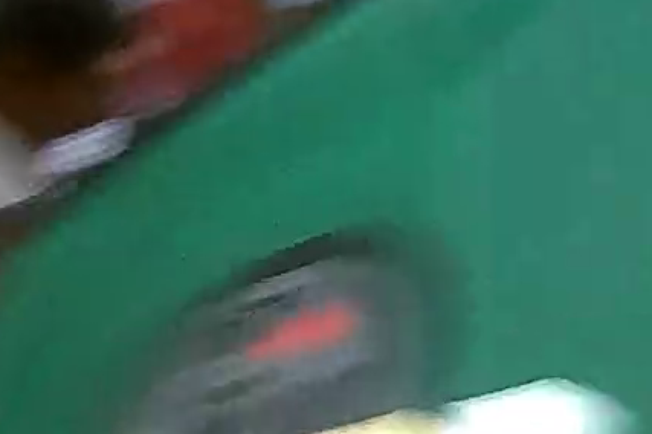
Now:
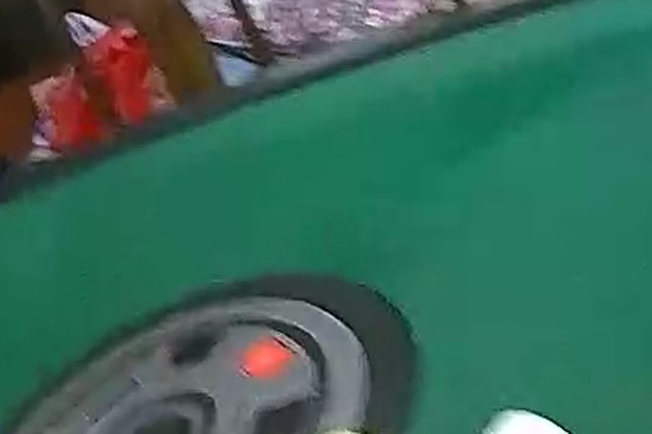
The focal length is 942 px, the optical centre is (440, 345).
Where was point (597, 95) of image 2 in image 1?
out of view
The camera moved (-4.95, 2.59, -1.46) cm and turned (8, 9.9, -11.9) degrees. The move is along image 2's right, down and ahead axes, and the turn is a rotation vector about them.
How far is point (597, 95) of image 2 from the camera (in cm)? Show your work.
In image 1: out of view, so can't triangulate
Depth by eye: about 49.7 cm
